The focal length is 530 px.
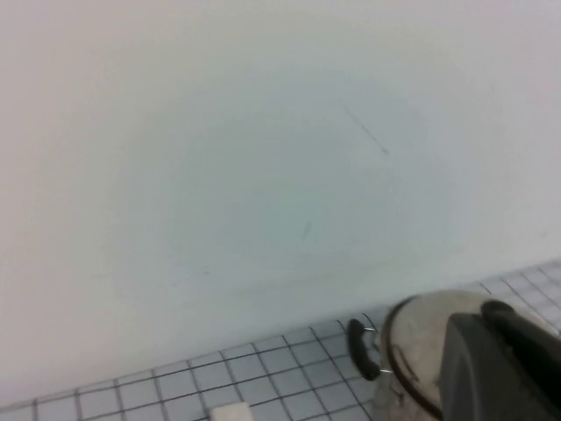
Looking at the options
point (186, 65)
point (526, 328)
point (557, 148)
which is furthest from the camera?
point (557, 148)

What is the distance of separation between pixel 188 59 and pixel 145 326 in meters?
0.338

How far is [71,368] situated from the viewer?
65.4cm

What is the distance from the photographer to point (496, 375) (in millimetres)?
84

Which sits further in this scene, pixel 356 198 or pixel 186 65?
pixel 356 198

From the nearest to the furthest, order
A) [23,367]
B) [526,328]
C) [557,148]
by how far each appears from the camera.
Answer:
[526,328]
[23,367]
[557,148]

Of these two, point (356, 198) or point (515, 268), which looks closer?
point (356, 198)

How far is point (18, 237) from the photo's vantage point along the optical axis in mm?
544

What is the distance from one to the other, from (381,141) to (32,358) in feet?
1.618

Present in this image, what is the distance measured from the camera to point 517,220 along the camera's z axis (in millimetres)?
868

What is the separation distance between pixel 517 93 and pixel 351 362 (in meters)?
0.430

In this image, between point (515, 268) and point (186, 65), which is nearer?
point (186, 65)

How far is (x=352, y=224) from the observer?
721mm

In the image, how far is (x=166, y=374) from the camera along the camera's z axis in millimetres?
690

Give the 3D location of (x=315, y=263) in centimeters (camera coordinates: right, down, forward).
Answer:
(5.3, 6.3, 73.0)

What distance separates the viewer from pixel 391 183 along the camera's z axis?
2.331 ft

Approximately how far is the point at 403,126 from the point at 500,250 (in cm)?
35.3

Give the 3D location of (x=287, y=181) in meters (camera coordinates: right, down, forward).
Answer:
(0.013, -0.043, 0.640)

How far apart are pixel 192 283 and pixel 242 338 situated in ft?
0.444

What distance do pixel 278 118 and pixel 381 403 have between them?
0.352 meters

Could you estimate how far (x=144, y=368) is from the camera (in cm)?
70.0

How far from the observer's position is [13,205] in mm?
525

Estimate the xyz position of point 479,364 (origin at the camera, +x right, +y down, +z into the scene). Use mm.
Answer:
(33, 24, 88)
